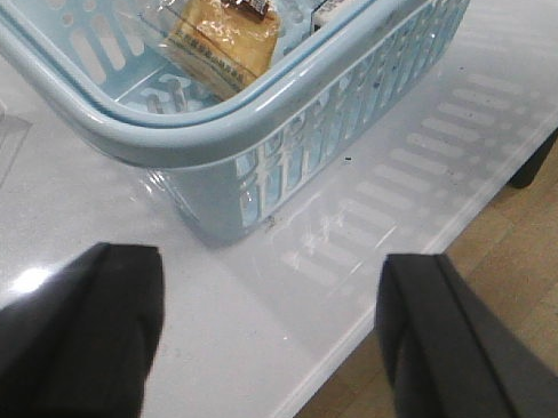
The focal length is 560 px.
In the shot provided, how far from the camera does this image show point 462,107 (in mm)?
436

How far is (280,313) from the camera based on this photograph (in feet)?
1.232

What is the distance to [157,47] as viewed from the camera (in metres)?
0.390

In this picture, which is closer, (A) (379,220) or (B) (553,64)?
(A) (379,220)

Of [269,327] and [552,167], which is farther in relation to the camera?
[552,167]

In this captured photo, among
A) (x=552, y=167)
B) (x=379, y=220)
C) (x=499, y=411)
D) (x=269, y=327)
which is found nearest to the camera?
(x=499, y=411)

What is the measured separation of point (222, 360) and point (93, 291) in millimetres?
279

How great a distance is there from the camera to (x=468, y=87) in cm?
44.4

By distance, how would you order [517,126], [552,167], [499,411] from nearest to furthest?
[499,411] → [517,126] → [552,167]

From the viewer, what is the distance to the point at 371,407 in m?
1.083

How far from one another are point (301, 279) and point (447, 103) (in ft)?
0.604

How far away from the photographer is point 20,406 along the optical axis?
0.240 feet

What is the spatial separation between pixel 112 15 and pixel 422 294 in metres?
0.366

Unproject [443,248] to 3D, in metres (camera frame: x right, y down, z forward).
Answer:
(0.112, 0.027, 0.390)

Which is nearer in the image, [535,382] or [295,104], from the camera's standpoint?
[535,382]

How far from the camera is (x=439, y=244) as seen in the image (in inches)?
15.39

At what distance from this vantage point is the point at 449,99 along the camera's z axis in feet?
1.444

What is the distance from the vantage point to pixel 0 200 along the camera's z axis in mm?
423

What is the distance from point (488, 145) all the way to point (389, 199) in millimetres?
89

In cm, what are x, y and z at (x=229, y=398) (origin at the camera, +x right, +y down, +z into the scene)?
(-3.0, 11.5, 35.6)

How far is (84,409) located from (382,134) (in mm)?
380

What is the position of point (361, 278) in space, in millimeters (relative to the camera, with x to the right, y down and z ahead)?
(56, 46, 383)

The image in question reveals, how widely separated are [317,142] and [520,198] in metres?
1.013
